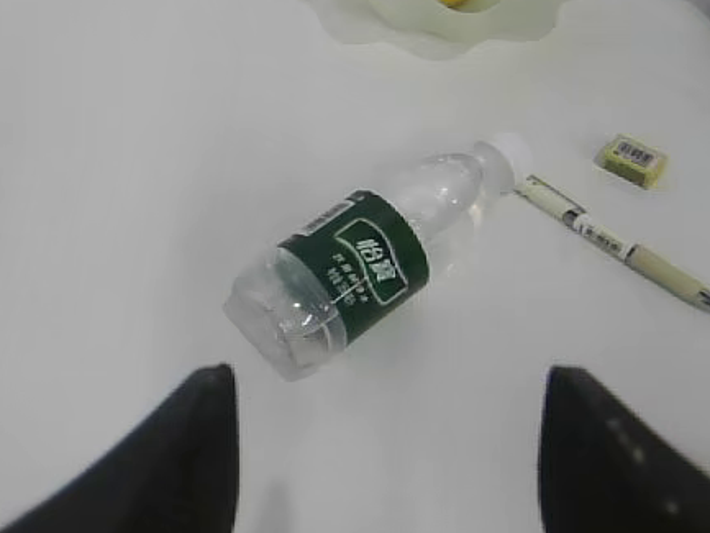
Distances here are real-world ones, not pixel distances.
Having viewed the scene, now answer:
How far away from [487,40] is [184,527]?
497mm

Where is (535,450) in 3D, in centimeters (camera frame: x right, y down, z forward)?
(8.2, 8.3, 37.2)

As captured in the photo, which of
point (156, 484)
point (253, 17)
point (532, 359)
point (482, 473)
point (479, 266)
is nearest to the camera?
point (156, 484)

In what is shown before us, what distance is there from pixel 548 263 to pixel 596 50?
0.19 meters

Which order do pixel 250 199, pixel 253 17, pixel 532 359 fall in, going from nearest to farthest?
pixel 532 359 → pixel 250 199 → pixel 253 17

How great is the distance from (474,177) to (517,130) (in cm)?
7.4

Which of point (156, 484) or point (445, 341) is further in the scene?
point (445, 341)

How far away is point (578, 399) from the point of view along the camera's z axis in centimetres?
10.6

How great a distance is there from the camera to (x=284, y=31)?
1.828 feet

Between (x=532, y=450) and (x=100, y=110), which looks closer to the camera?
(x=532, y=450)

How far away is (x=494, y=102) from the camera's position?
1.674 feet

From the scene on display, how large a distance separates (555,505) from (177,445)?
0.171ft

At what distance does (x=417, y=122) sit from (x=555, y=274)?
13.7 cm

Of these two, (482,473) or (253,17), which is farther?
(253,17)

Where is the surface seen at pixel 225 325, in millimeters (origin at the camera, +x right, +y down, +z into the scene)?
(-66, 30, 415)

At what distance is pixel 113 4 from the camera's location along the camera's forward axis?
0.58 meters

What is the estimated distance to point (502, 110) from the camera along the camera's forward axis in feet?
1.66

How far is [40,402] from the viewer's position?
0.39 meters

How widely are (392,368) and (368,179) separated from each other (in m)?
0.13

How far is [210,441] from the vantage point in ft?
0.34

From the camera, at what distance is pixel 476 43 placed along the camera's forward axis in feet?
1.76

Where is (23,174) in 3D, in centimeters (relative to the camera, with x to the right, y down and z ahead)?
(-19.6, -5.5, 48.0)

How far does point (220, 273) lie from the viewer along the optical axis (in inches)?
17.09
